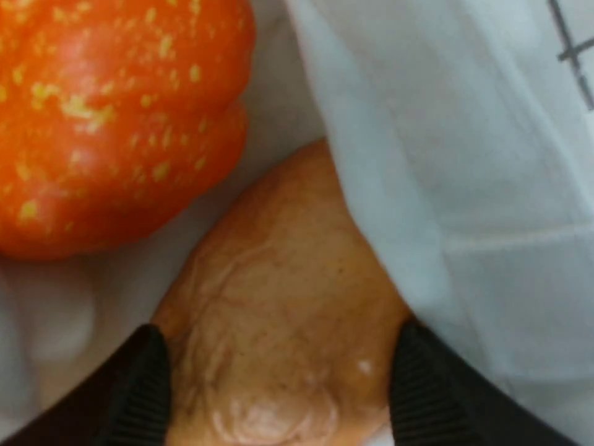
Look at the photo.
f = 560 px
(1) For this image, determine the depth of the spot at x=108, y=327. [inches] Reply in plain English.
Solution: The camera sees the spot at x=108, y=327 at a depth of 5.5in.
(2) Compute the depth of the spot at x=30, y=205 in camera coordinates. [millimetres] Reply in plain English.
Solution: The depth of the spot at x=30, y=205 is 98mm.
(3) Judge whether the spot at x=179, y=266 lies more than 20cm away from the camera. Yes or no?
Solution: No.
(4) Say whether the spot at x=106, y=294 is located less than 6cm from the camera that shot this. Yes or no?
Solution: No.
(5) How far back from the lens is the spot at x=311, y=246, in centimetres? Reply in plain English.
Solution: The spot at x=311, y=246 lies at roughly 11.3cm from the camera.
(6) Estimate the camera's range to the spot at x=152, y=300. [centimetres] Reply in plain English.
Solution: Measured from the camera, the spot at x=152, y=300 is 14.3cm away.
